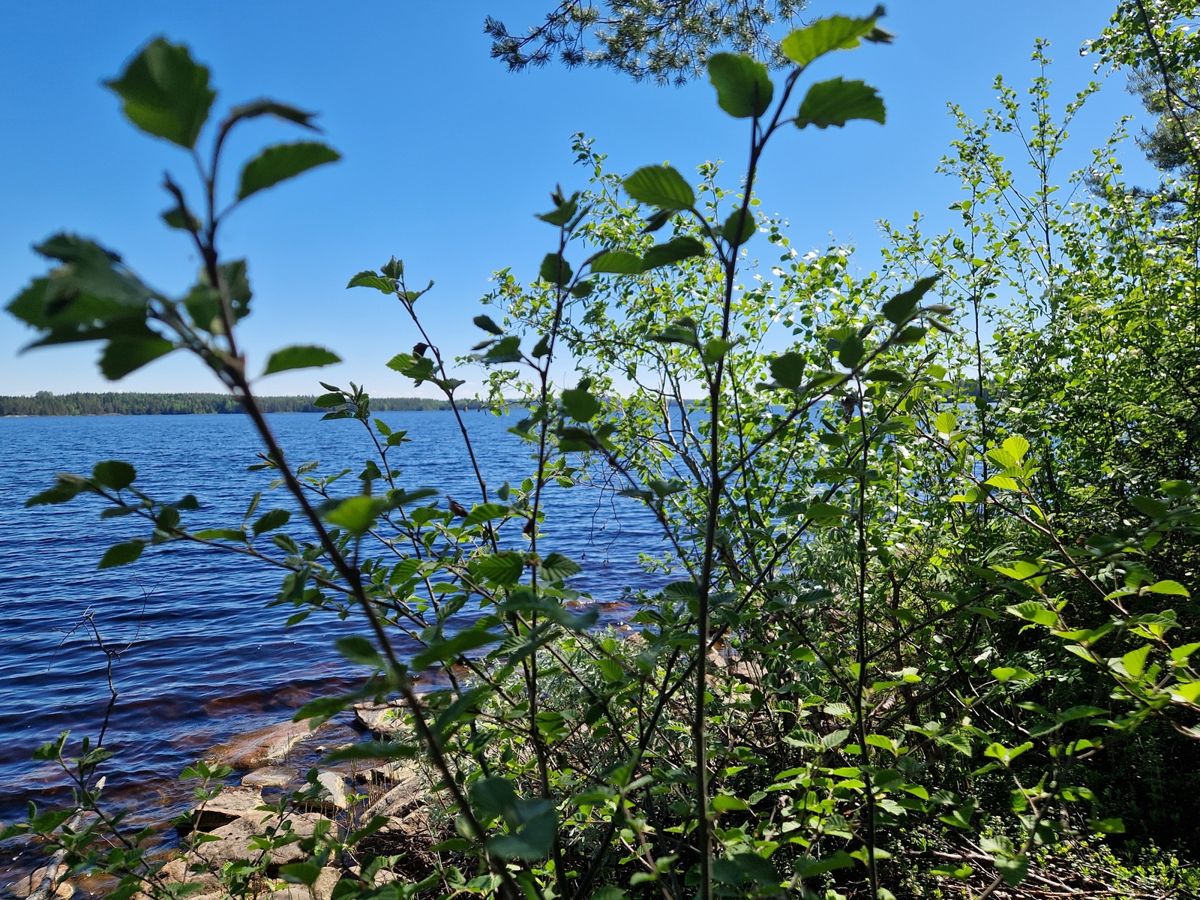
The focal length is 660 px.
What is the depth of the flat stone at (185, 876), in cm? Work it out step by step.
Endpoints: (162, 867), (220, 896)
Physical size ~ 42.1 cm
Size in the image = sqrt((220 - 162)**2 + (896 - 867)**2) = 65 px
Depth = focal length * physical size / size in the image = 660 * 42.1 / 65 = 427.5 cm
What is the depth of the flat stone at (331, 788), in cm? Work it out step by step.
Endpoints: (328, 771), (337, 809)
Physical size ~ 33.6 cm
Size in the image = sqrt((337 - 328)**2 + (809 - 771)**2) = 39 px
Depth = focal length * physical size / size in the image = 660 * 33.6 / 39 = 568.6 cm
